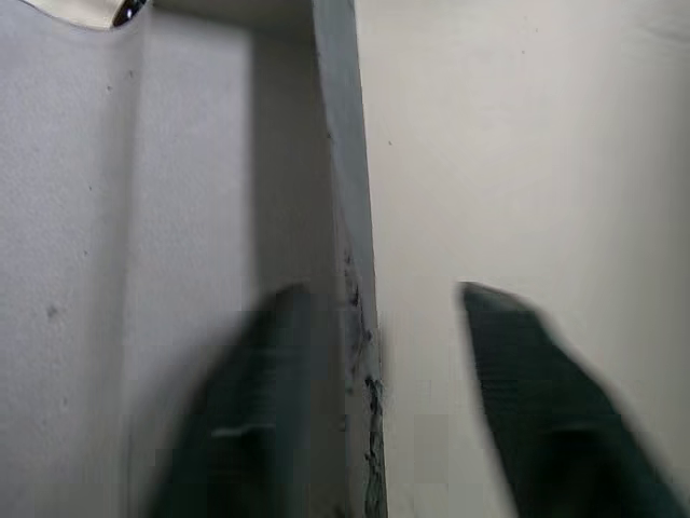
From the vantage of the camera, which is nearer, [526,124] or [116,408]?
[116,408]

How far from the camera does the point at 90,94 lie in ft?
0.412

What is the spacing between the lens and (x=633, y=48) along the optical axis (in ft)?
0.551

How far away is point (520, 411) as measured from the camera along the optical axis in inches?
2.81

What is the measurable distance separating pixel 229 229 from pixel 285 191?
0.065 feet

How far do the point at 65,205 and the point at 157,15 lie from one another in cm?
6.9

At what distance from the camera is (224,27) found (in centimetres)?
13.8

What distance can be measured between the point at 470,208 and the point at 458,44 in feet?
0.214

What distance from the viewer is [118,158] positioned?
0.121 meters

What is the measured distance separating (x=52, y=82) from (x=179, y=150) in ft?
0.141

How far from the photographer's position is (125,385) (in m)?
0.104

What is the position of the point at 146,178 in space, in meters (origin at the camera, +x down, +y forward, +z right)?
(-0.024, 0.121, -0.057)

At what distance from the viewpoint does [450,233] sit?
13.6cm

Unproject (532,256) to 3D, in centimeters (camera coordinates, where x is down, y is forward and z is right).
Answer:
(-0.1, 13.9, 6.0)

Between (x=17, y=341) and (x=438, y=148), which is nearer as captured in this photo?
(x=17, y=341)

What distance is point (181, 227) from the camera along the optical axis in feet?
0.390

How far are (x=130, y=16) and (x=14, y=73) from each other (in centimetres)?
3.8

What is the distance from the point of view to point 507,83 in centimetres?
15.6

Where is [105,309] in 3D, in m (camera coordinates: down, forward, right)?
(0.013, 0.109, -0.062)

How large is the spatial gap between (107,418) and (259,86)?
103 mm
